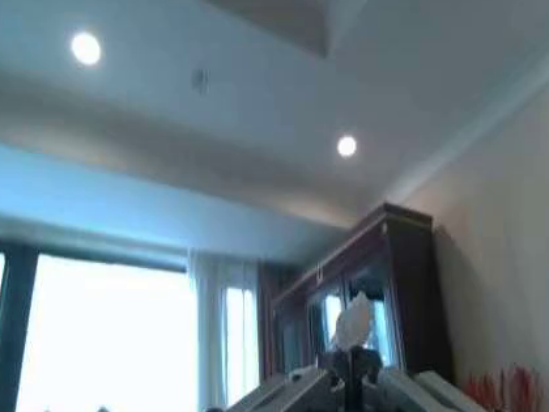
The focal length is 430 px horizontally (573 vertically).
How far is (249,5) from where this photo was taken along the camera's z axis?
2119 mm

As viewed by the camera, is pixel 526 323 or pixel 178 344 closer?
pixel 526 323

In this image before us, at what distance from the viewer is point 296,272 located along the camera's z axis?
4055 mm

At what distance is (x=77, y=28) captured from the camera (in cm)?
217.7

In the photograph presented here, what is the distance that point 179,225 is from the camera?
326.0cm

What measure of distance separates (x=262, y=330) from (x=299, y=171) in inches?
48.02

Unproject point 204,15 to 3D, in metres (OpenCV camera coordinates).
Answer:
(-0.325, -0.680, 2.096)

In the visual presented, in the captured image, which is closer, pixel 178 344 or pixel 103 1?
pixel 103 1

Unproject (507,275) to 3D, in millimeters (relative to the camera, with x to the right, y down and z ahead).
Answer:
(1281, 285, 2207)

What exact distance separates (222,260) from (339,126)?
1.65 meters

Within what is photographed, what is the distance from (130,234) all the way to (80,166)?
87.5cm

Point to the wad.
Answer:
(353,318)

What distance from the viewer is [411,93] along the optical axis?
8.165ft

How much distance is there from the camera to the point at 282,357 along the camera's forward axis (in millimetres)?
3515

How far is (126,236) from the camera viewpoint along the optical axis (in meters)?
3.63

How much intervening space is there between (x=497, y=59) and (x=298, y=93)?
1122 mm

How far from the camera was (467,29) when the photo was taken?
2.11 m
